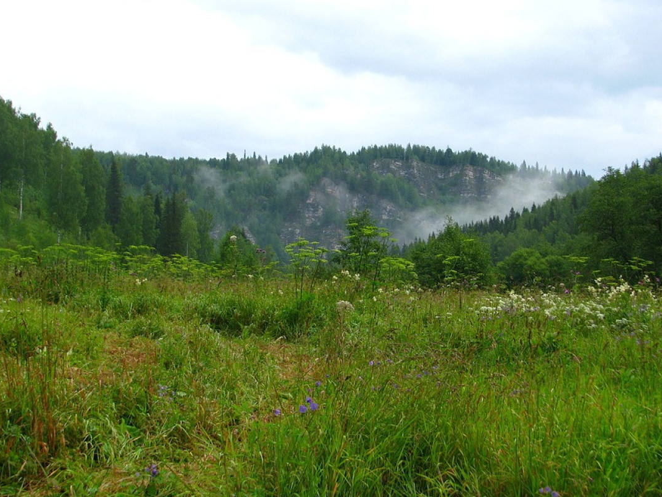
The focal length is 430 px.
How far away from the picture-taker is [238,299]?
626 cm

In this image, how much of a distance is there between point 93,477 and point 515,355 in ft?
12.7

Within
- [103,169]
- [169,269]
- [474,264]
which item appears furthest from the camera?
[103,169]

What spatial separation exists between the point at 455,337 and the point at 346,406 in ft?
9.38

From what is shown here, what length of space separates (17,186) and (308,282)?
63.5 metres

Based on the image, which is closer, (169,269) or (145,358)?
(145,358)

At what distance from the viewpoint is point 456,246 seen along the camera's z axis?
42118 mm

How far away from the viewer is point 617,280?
31.9 ft

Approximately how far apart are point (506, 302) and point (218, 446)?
467 cm

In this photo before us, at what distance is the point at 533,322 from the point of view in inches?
200

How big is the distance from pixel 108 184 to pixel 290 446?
88171 millimetres

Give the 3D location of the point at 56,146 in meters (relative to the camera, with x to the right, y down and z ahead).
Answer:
(-38.08, -14.05, 60.17)

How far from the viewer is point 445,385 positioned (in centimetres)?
288

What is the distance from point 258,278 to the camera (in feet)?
28.3

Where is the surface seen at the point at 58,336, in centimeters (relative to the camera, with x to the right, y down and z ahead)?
(-255, 82, 405)

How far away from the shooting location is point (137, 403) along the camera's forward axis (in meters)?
3.16

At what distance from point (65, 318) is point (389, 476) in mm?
4206

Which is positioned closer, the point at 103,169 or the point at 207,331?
the point at 207,331

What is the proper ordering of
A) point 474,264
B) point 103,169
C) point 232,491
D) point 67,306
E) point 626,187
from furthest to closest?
point 103,169, point 626,187, point 474,264, point 67,306, point 232,491

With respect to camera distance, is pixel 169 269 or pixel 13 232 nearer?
pixel 169 269

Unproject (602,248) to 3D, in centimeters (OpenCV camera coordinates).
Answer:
(2679, -2, 4172)

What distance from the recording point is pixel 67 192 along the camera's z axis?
56.8m

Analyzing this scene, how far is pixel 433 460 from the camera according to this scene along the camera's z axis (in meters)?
2.32
